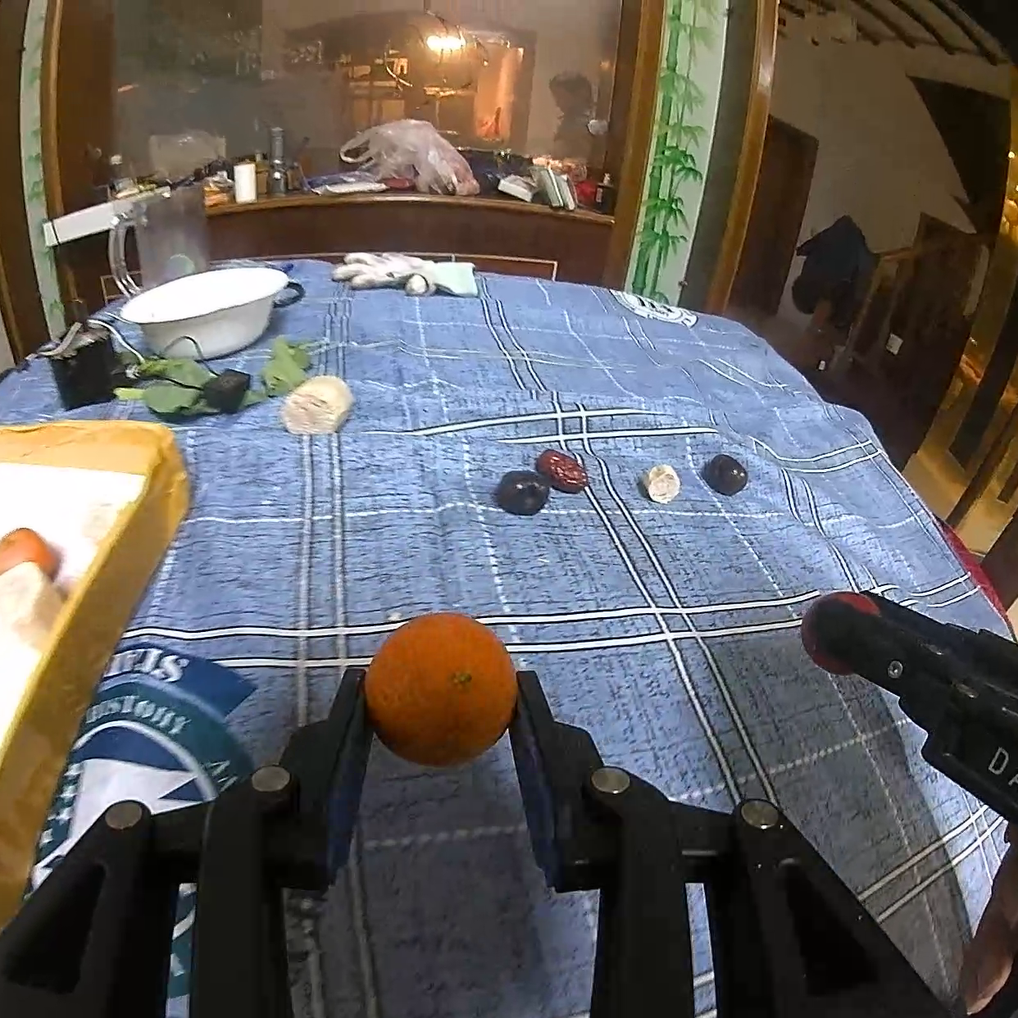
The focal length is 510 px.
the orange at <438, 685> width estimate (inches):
1.3
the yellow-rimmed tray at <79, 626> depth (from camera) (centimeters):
14.7
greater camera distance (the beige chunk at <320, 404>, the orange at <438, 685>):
beige chunk
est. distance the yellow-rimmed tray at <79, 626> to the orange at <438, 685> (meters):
0.138
